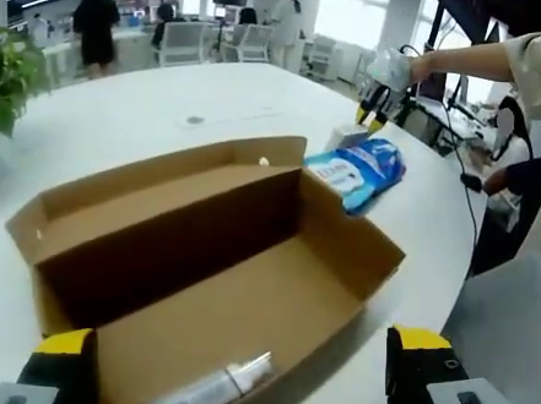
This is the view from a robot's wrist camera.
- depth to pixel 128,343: 18.4 cm.
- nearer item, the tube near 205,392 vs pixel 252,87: The tube near 205,392.
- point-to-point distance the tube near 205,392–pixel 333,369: 12.7 cm.
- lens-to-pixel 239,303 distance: 24.7 cm.
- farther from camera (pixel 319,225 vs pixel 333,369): Pixel 319,225.
